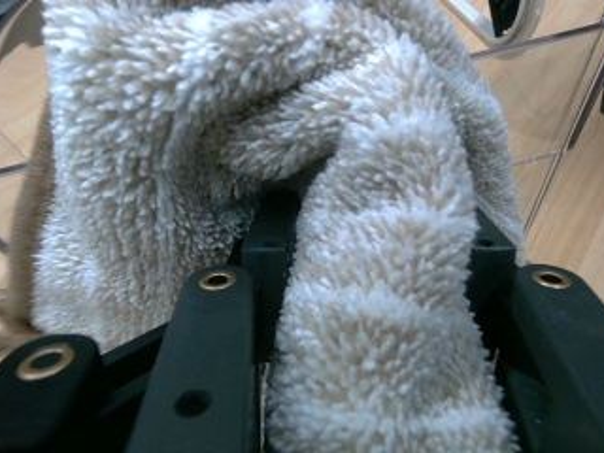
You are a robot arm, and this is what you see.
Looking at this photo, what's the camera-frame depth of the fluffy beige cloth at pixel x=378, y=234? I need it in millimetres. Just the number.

68

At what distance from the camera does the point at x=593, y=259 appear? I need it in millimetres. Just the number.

186

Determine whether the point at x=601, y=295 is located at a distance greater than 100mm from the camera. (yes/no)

yes

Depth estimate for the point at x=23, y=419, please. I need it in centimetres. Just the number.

5.1

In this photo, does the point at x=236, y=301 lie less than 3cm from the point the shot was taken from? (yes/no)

no

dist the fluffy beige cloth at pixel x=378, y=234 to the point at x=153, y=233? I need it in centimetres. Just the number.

4.7

